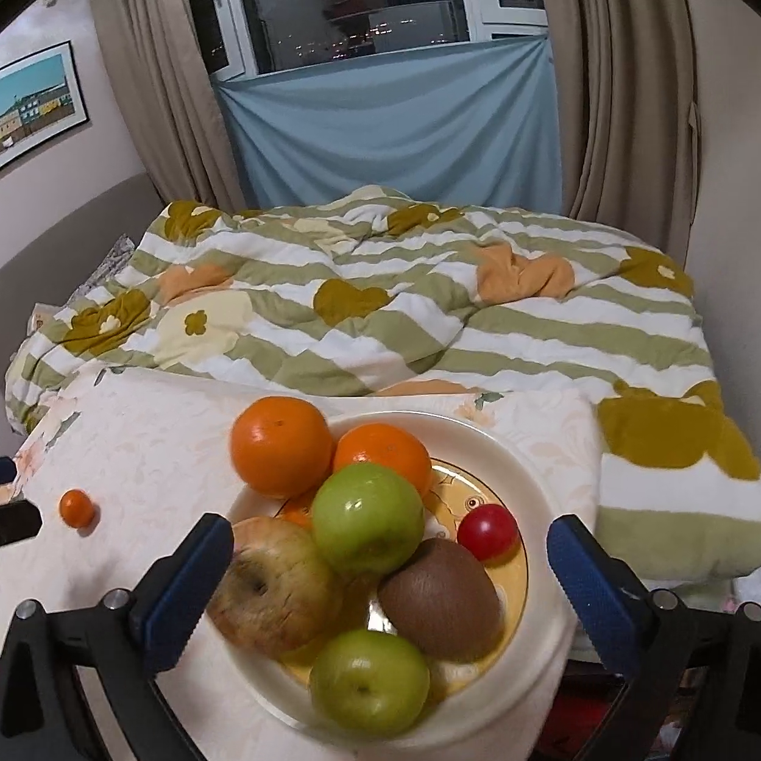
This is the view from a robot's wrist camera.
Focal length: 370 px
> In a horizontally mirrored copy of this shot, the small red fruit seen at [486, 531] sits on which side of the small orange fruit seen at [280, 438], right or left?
left
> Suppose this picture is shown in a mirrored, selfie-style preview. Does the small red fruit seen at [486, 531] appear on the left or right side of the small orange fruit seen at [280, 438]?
left
